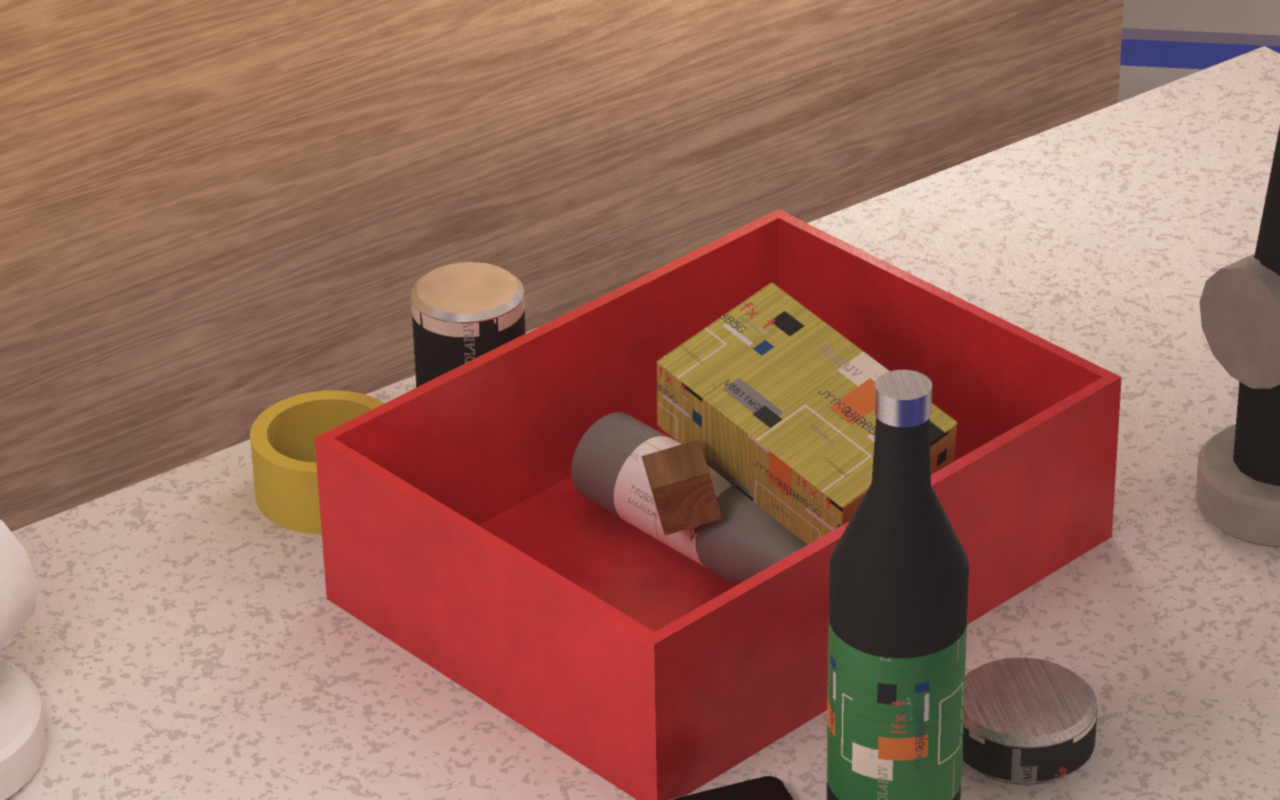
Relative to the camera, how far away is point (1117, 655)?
7.494ft

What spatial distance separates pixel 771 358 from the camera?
2.321m

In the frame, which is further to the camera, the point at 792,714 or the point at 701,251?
the point at 701,251

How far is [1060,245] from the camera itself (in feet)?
8.879

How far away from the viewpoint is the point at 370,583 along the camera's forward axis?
2302 mm

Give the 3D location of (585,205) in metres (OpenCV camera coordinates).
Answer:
(-0.041, -0.147, 2.842)

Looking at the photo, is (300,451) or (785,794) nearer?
(785,794)

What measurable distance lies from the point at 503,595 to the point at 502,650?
0.041 m

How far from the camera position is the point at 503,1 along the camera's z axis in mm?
2707

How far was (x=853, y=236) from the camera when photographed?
8.932 ft

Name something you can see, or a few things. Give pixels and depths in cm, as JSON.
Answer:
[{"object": "bottle", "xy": [897, 620], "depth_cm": 201.9}, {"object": "cube", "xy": [682, 487], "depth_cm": 228.9}]

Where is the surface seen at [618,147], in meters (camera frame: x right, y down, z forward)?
(-0.016, -0.191, 2.837)

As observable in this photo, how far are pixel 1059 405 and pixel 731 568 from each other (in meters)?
0.225

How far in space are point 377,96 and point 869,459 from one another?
580 millimetres

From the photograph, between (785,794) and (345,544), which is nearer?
(785,794)

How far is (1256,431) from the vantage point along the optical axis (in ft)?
7.754

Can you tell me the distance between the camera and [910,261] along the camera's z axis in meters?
2.691

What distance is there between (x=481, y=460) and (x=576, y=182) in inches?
19.10
